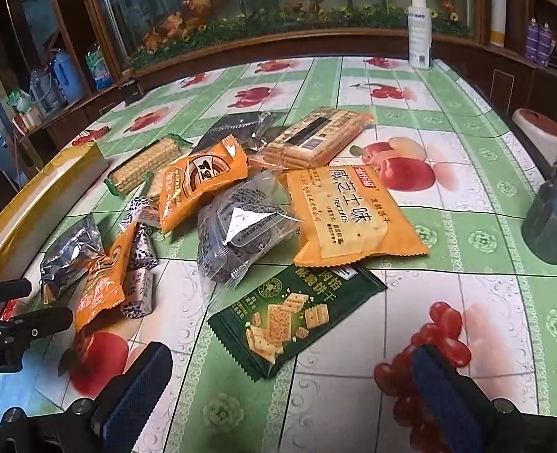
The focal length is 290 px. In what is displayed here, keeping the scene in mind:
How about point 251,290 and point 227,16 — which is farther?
point 227,16

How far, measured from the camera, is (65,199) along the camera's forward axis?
0.30 m

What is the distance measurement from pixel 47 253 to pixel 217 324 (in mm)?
199

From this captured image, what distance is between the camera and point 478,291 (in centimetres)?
14.4

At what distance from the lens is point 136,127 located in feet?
1.52

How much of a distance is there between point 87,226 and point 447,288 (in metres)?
0.29

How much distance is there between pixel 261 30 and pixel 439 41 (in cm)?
77.9

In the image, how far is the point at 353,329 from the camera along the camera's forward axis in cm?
14.6

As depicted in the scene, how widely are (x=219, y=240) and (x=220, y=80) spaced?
1.685 feet

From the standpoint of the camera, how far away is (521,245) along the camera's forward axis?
159 millimetres

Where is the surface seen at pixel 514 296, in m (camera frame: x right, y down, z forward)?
(0.150, 0.039, 0.134)

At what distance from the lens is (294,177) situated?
0.21m

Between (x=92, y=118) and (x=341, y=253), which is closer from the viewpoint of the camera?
(x=341, y=253)

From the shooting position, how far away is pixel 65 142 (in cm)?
140.8

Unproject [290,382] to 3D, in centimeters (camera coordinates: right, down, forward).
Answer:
(0.6, 7.8, 13.1)

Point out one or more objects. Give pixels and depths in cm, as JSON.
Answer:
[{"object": "shiny orange plastic biscuit packet", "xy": [349, 215], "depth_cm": 17.5}]

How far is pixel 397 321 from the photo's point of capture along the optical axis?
0.14 meters
